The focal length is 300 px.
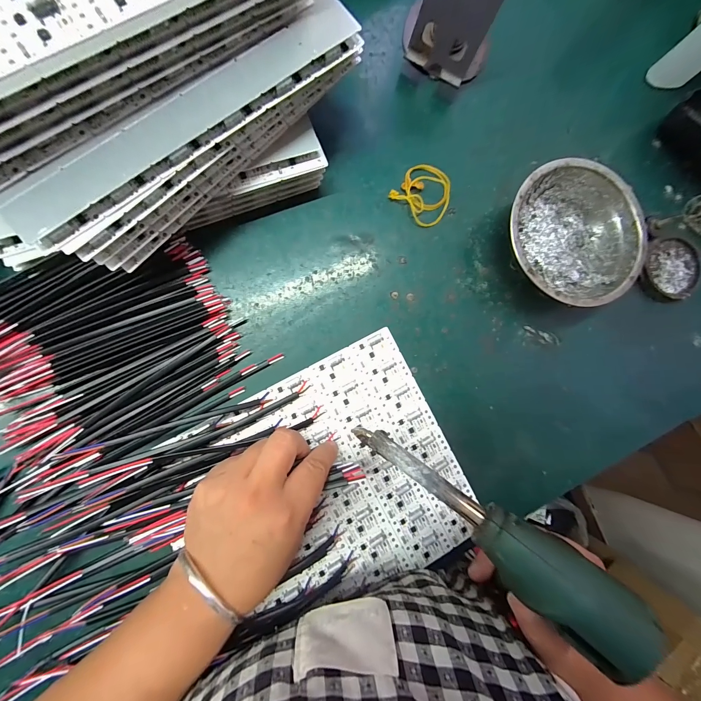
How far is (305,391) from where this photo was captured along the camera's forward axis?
258 mm

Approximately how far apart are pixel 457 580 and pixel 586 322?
0.27 metres

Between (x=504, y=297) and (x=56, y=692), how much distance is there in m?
0.42

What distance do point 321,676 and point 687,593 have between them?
42.54 inches

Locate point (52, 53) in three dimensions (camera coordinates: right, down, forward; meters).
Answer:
(-0.145, -0.145, 0.144)

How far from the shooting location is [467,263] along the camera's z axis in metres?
0.29

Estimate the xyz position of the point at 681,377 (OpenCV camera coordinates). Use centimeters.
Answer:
(35.1, 2.9, 31.5)

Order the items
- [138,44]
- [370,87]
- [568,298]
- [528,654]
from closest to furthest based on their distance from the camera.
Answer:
[138,44]
[528,654]
[568,298]
[370,87]

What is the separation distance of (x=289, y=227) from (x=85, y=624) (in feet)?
1.14

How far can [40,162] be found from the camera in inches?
6.45

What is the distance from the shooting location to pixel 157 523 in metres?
0.23

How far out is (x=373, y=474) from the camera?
262 mm

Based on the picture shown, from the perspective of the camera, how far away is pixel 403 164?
0.28 meters

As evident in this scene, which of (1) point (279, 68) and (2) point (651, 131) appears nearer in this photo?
(1) point (279, 68)

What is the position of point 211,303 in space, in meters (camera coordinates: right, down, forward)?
(-0.116, -0.039, 0.247)

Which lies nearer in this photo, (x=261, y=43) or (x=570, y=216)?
(x=261, y=43)

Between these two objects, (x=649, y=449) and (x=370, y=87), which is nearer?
(x=370, y=87)

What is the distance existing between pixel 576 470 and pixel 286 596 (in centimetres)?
28.6

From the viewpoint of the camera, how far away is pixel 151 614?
0.590 feet

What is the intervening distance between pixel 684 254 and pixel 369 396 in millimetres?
351

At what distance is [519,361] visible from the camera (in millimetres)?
291

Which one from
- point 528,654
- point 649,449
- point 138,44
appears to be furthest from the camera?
point 649,449

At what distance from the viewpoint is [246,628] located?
23.6cm
